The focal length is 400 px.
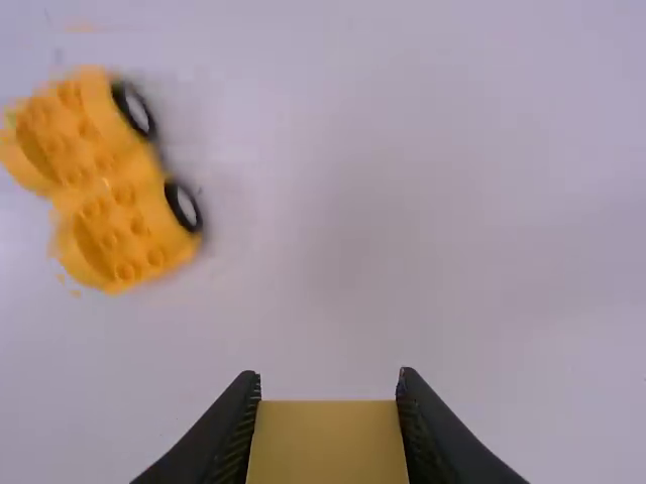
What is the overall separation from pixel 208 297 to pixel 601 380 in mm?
219

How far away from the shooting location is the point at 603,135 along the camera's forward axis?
0.634ft

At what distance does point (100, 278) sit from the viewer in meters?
0.179

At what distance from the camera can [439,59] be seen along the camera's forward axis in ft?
0.611

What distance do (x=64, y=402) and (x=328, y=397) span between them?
0.146m

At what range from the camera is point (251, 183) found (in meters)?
0.196

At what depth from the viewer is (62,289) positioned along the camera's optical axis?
205mm

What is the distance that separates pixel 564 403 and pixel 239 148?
0.224 meters

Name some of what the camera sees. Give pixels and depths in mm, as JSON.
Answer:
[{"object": "yellow block", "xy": [328, 444], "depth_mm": 83}]

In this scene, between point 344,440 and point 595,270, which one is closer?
point 344,440

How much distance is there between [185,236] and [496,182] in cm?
15.2

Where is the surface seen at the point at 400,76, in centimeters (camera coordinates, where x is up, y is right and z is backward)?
(8.1, 3.6, -18.7)

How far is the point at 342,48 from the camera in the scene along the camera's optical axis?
0.185 metres

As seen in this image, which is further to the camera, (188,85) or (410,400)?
(188,85)

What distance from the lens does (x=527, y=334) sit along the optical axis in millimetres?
211

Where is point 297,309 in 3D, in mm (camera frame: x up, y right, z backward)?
(-33, -14, -207)

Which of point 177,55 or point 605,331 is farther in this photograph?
point 605,331

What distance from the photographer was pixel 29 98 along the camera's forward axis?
0.166 m
